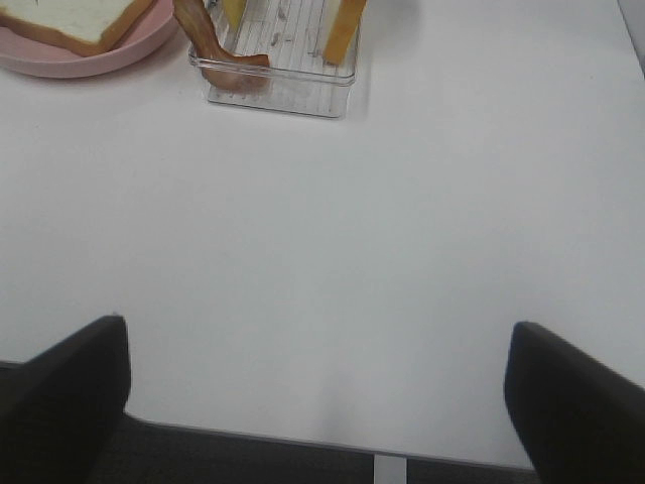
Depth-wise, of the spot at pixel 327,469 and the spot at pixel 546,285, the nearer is the spot at pixel 327,469.
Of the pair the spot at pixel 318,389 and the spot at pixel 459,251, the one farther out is the spot at pixel 459,251.
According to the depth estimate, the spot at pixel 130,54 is 428 mm from the camera.
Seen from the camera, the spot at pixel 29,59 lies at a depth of 406 mm.
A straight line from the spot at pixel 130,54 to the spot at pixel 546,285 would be 378 mm long.
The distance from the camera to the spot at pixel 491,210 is 394 mm.
